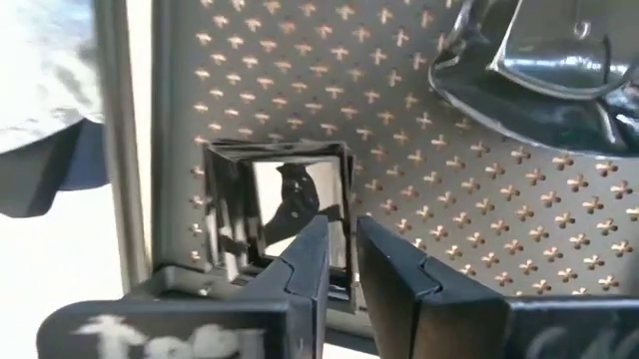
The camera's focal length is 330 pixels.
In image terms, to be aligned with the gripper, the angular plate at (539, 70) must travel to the left.
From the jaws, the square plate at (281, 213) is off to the left as seen in the photo.
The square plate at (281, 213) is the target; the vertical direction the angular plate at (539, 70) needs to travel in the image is down.
